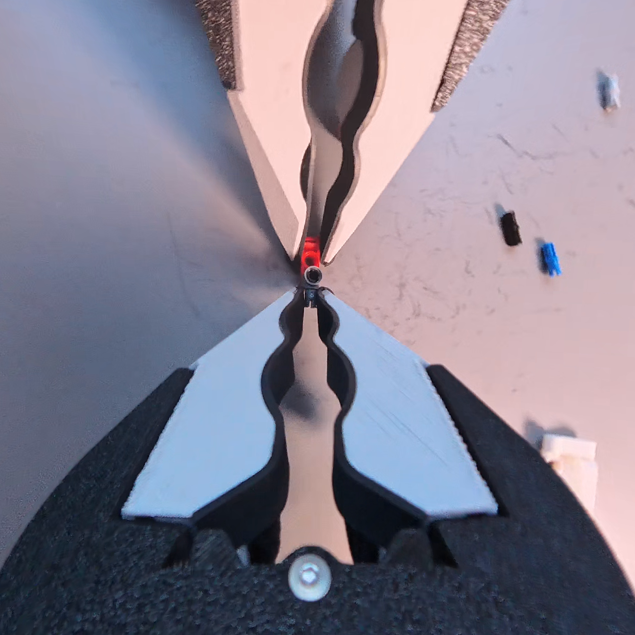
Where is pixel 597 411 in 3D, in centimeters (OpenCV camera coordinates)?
(13.3, 4.6, 18.1)

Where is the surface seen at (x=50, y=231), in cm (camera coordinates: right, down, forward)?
(-10.1, -3.2, 14.5)

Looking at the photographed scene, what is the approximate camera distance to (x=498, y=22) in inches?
7.56

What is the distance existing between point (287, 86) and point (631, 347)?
19.7 centimetres

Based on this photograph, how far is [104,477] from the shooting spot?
67 millimetres

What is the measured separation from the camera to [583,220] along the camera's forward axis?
19.1 cm

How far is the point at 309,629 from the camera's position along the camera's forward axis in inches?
1.78

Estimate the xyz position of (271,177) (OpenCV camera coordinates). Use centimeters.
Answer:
(-1.6, -4.6, 12.9)

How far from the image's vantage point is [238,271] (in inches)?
6.17

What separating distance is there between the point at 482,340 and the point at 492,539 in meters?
0.127

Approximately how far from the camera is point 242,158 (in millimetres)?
162

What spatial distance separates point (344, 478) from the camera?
0.232 feet

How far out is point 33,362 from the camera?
139 millimetres

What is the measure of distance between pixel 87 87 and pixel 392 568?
7.45 inches

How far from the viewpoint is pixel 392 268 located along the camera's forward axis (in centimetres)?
17.0
